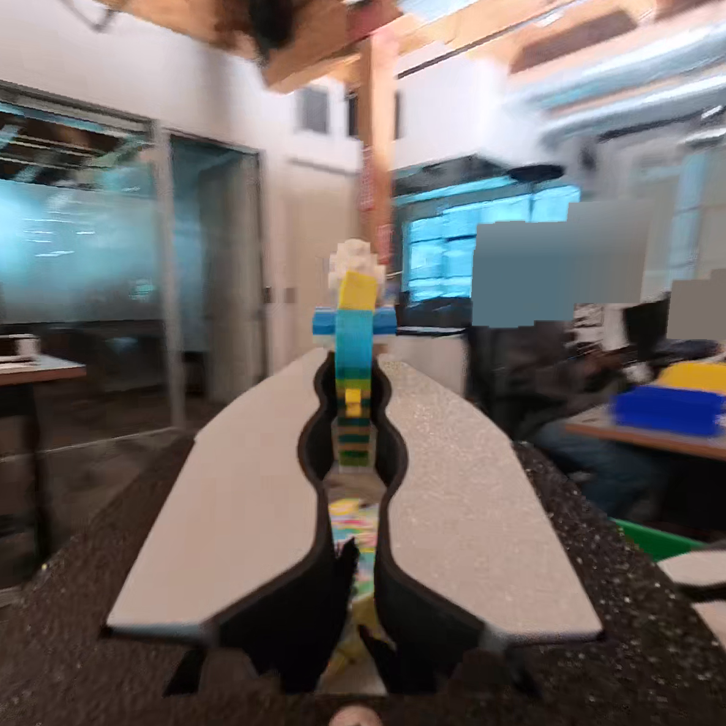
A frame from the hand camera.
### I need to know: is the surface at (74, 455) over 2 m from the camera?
Yes

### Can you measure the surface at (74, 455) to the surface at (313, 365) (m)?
Straight line: 3.926 m.

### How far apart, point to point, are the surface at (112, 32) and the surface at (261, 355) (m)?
Best guess: 2.666 m.

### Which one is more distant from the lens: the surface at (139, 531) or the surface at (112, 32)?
I think the surface at (112, 32).

